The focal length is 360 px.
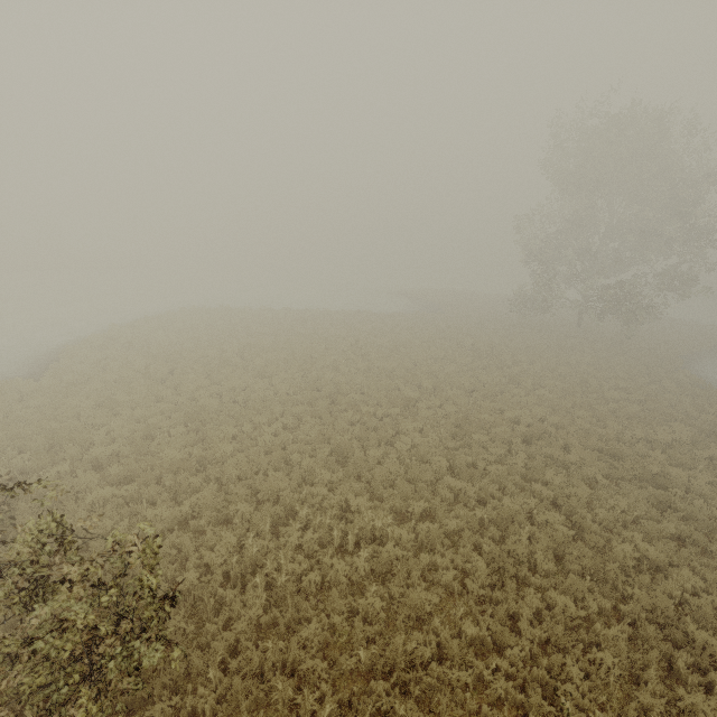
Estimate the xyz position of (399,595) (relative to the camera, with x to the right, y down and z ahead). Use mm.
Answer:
(916, 5308, 8031)

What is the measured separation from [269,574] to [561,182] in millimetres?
32595

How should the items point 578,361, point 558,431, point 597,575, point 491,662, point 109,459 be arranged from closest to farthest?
point 491,662, point 597,575, point 109,459, point 558,431, point 578,361

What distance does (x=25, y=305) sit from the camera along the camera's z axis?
31922 millimetres

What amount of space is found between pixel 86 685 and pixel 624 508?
13418mm

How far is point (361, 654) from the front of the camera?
21.3 feet

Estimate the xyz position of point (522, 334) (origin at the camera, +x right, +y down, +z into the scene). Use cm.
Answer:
(1395, -205, 3047)

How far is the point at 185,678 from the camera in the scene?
6.39m

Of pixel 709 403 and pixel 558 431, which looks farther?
pixel 709 403

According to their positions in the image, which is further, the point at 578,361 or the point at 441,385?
the point at 578,361

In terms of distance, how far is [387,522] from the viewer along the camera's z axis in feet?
31.2

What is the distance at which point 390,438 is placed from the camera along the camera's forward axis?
547 inches

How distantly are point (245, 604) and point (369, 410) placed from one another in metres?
8.80

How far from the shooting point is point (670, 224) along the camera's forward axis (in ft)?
81.7

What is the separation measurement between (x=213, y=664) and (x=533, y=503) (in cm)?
882

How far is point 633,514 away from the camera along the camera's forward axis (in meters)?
10.8

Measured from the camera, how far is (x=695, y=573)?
9148 millimetres

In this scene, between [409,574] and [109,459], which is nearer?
[409,574]

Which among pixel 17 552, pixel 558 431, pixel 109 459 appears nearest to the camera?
pixel 17 552

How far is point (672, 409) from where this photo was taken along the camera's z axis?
18344 millimetres
